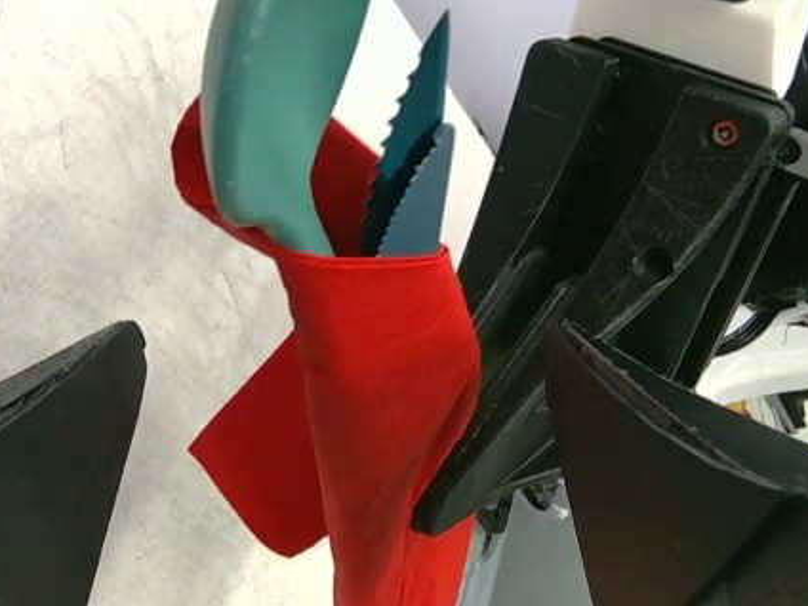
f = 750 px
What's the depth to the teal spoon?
7.8 centimeters
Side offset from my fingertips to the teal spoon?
0.3 centimeters to the left
